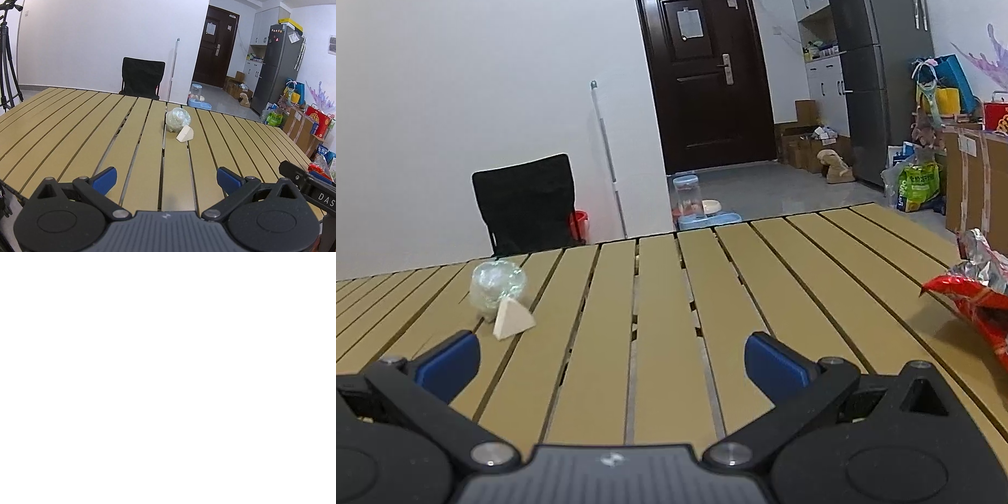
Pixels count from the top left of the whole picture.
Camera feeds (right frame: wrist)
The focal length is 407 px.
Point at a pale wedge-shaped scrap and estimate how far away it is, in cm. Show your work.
Position in the image: (512, 318)
Endpoints: (502, 299), (516, 334)
Size in pixels = √((516 − 502)² + (334 − 299)²) = 38 px
Physical size ≈ 3.9 cm
Distance from the camera = focal length × physical size ÷ size in pixels = 407 × 3.9 ÷ 38 = 41.8 cm
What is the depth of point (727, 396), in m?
0.261
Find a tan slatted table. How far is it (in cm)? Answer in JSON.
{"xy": [722, 282], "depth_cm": 43.9}
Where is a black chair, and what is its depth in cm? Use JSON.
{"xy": [528, 203], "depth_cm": 136.7}
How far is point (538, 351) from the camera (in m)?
0.368
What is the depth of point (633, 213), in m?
1.849
